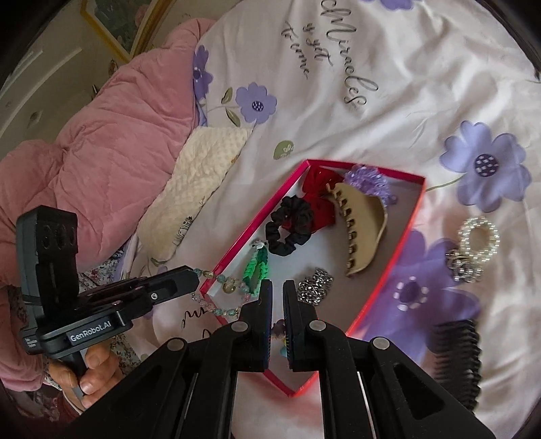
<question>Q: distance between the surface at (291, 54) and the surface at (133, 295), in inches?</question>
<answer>Somewhere around 20.1 inches.</answer>
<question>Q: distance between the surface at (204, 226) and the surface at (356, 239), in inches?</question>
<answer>Somewhere around 13.5 inches.</answer>
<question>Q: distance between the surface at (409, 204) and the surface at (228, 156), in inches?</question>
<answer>Somewhere around 18.4 inches.</answer>
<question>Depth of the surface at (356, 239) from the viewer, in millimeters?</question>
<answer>The camera is 210 millimeters from the surface at (356, 239).</answer>
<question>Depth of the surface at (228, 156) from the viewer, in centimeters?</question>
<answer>That's 54.0 centimeters.</answer>
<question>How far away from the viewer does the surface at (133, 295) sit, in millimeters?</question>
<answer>About 117 millimeters from the camera.</answer>
